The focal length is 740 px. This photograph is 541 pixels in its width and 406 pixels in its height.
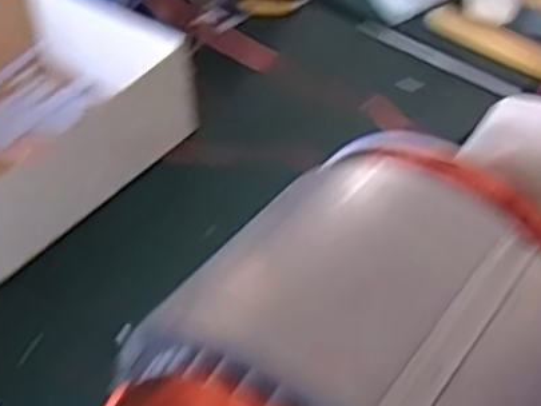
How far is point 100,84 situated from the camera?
0.64 m

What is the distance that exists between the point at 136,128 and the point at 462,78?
29.3cm

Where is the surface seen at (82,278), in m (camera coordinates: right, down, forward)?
(-0.125, 0.050, 0.494)

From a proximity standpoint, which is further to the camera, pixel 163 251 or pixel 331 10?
pixel 331 10

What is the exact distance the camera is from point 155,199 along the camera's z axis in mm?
537

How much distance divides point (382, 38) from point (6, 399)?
458mm

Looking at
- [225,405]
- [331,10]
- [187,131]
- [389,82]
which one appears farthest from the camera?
[331,10]

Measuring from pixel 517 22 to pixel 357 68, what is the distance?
0.541 feet

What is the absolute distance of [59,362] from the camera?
1.542 feet

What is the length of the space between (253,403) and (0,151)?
417 millimetres

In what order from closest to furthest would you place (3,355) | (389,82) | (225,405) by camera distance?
1. (225,405)
2. (3,355)
3. (389,82)

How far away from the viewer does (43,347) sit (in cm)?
47.0

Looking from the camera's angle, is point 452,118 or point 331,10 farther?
point 331,10

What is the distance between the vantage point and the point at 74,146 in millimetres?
514

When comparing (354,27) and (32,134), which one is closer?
(32,134)

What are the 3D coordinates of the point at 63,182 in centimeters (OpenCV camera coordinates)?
(-13.8, -1.4, 49.8)

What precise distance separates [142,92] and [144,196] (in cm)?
7.9

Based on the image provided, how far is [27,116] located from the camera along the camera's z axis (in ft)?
1.99

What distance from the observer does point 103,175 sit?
523 mm

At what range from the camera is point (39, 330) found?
0.47 m

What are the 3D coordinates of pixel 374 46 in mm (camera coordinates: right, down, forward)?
(96, -144, 692)

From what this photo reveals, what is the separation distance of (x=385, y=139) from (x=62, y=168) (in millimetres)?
265

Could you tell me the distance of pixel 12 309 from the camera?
0.47 metres
